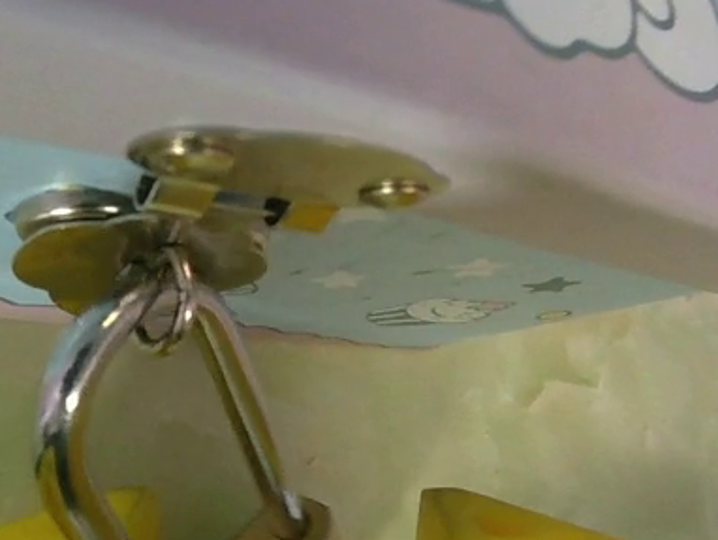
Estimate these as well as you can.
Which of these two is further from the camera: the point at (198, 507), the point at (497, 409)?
point at (497, 409)
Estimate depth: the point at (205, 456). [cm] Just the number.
10.9
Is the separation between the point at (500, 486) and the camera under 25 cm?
Yes
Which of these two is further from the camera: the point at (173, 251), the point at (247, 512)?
point at (247, 512)
